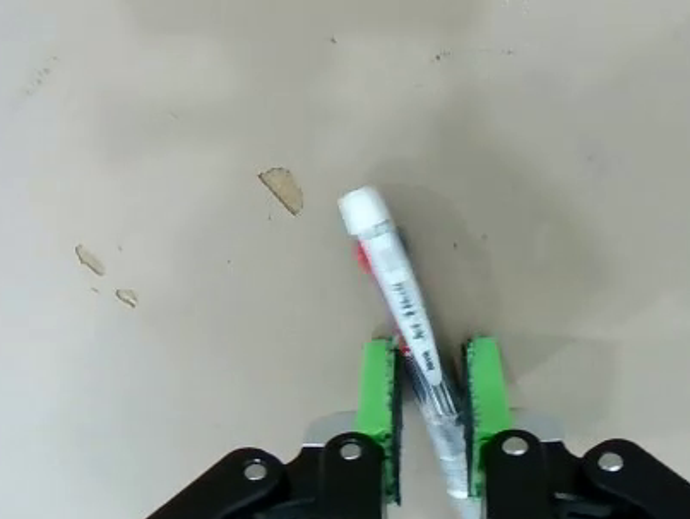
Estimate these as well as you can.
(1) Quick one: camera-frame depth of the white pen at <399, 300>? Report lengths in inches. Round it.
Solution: About 6 inches.
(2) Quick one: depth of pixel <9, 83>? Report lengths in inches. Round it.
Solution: About 6 inches.
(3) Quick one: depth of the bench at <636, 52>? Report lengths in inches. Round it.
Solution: About 5 inches.
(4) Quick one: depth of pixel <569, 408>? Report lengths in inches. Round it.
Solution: About 6 inches.
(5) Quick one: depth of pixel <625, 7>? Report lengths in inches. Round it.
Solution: About 5 inches.
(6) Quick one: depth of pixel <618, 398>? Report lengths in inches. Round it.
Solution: About 6 inches.
